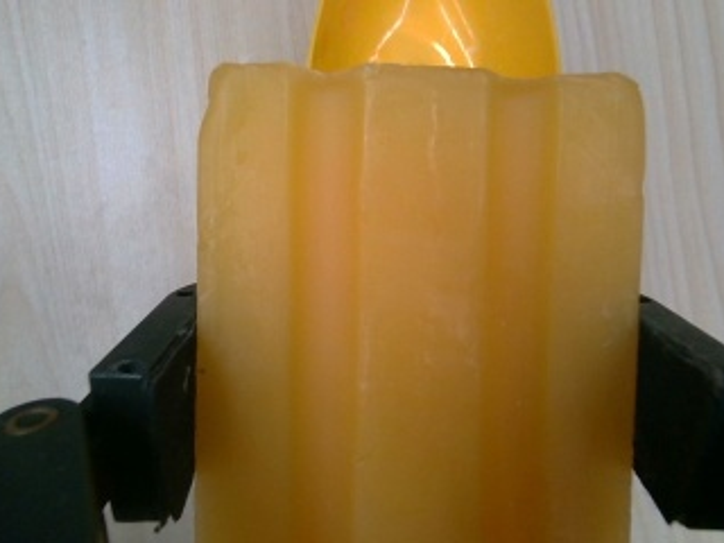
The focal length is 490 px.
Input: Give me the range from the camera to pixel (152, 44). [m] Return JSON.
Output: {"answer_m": 0.193}
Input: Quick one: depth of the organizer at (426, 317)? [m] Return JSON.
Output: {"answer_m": null}
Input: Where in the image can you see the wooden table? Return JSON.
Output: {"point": [35, 170]}
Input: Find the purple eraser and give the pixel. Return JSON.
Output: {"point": null}
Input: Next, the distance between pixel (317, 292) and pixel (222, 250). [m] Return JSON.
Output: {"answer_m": 0.016}
